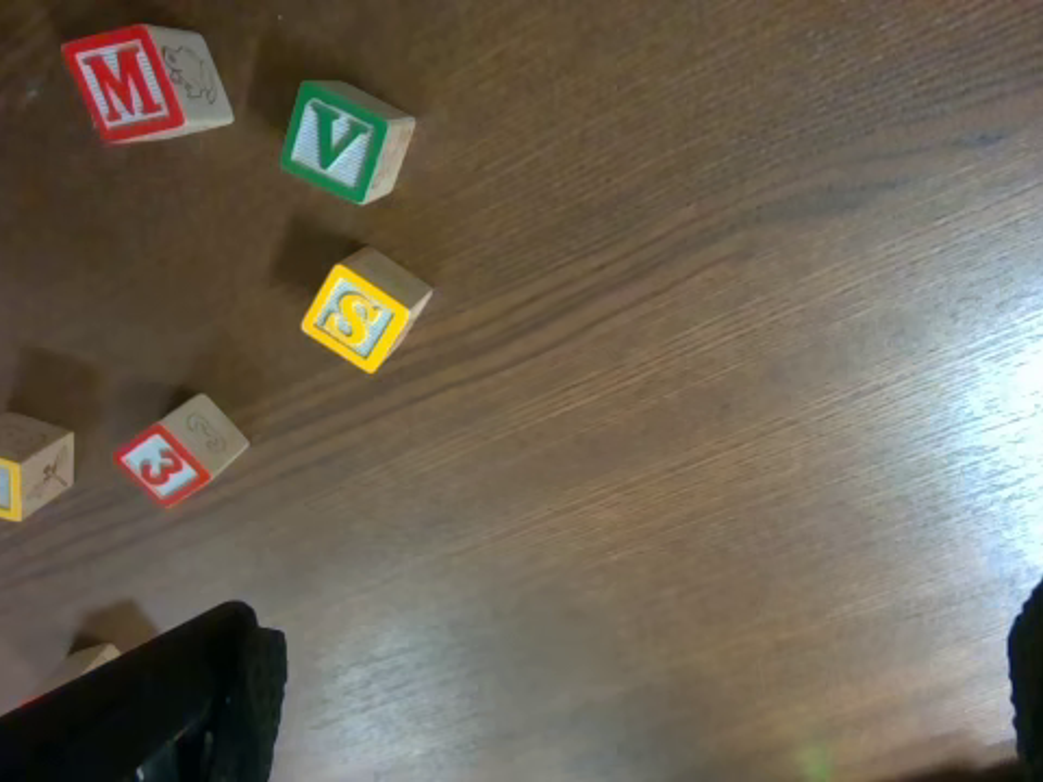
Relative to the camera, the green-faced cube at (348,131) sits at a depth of 23 centimetres.
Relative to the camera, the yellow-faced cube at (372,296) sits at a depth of 25 centimetres.
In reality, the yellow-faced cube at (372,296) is 3 centimetres wide.
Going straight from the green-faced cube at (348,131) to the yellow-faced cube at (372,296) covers 5 centimetres.
